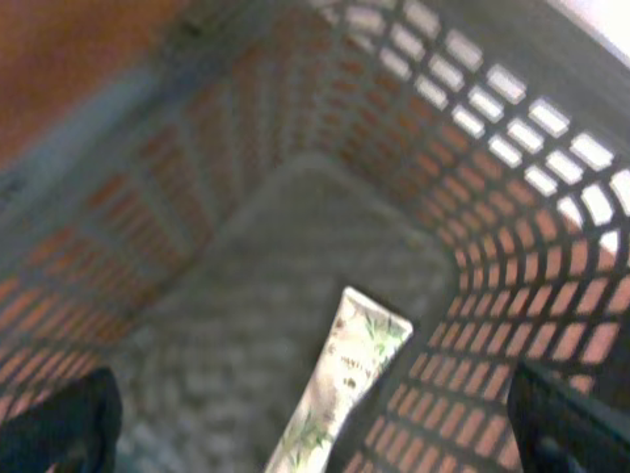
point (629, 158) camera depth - 0.26 m
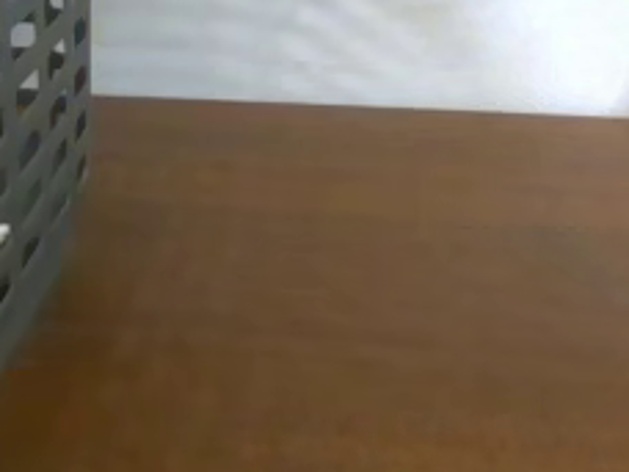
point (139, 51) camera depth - 0.64 m
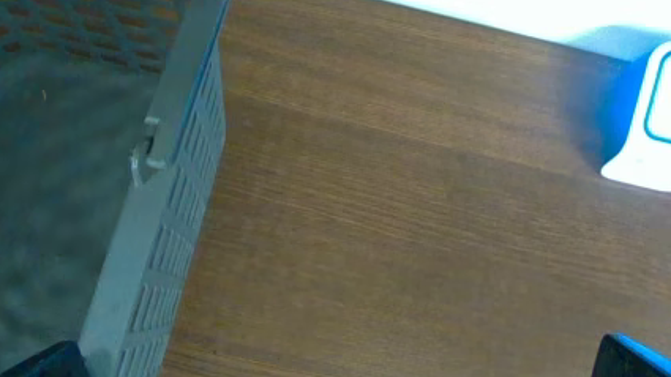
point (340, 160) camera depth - 0.52 m
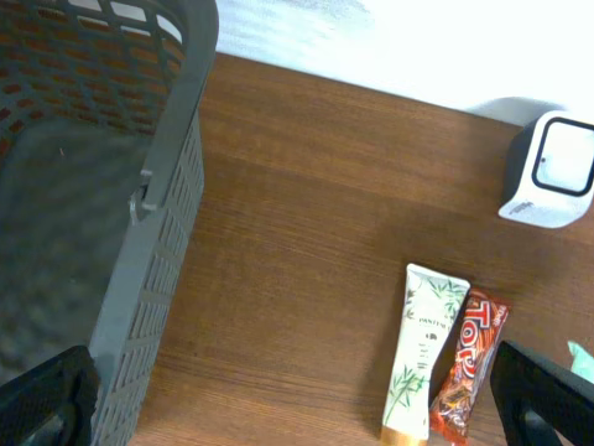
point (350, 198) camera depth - 0.53 m
